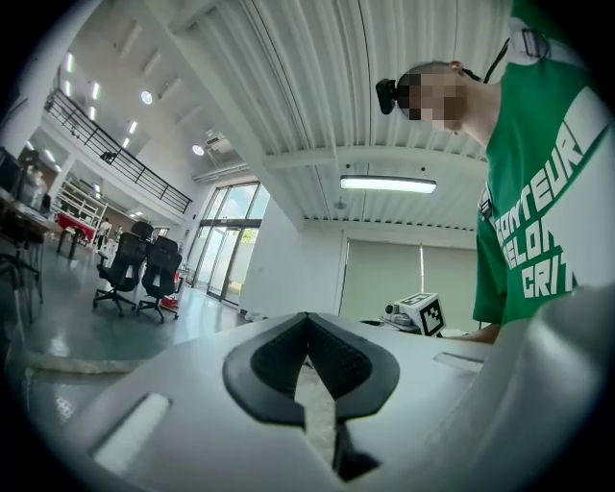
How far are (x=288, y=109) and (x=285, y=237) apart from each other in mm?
2753

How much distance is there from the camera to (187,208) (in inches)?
219.00

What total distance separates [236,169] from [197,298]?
15.077ft

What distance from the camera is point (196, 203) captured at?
18.032 ft

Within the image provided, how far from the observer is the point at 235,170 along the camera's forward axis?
194.93 inches

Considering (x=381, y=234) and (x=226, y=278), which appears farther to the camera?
(x=226, y=278)

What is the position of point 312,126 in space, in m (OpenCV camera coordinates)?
(0.079, -1.262, 1.352)

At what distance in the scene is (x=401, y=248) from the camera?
2887mm

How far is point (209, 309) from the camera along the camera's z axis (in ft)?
8.808

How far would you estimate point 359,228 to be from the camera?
123.00 inches

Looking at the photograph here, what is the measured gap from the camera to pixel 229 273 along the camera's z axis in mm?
4083

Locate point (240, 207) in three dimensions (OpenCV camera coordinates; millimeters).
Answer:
(-2340, -1226, 4919)

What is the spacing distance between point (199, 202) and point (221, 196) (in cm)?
110.9

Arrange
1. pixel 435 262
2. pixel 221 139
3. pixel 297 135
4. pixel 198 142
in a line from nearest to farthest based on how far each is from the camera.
pixel 297 135
pixel 435 262
pixel 221 139
pixel 198 142

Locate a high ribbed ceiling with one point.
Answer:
[288,95]

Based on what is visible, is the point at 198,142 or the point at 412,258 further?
the point at 198,142

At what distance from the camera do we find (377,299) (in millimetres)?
2668

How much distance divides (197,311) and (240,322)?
0.894 meters
